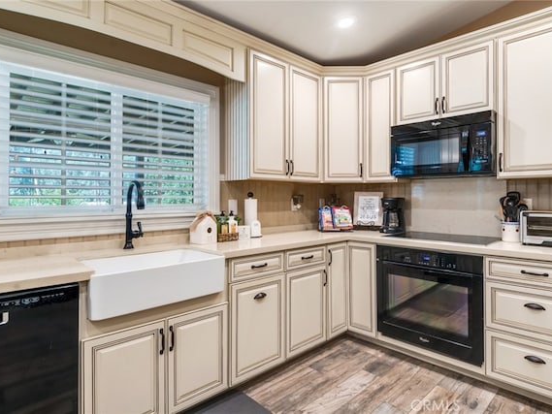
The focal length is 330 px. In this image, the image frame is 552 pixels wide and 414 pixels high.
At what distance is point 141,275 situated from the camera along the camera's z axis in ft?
5.19

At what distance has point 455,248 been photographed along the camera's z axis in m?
2.17

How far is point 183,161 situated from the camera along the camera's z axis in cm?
253

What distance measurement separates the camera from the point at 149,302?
1633 millimetres

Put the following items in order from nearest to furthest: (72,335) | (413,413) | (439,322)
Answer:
(72,335) < (413,413) < (439,322)

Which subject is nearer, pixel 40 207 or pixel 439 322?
pixel 40 207

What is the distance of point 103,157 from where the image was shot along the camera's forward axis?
213 cm

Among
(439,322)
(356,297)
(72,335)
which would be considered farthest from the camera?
(356,297)

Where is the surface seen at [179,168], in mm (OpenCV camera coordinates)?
(-721, -293, 2495)

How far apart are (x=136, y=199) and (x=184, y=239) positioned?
0.45m

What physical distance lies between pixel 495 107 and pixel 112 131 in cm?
261

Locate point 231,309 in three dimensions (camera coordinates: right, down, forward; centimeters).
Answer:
(-27, 63, 201)

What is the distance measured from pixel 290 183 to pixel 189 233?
3.75 feet

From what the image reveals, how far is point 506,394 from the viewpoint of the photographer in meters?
2.02

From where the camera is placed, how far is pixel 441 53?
250cm

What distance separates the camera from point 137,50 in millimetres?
2220

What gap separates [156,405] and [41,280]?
2.83ft

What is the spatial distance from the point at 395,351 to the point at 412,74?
2.25m

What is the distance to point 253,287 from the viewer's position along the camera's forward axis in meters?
2.12

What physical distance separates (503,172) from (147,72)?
2.56 meters

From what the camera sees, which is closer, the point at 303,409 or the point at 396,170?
the point at 303,409

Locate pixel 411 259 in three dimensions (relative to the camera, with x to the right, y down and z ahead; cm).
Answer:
(100, 39, 239)

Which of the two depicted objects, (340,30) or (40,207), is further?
(340,30)
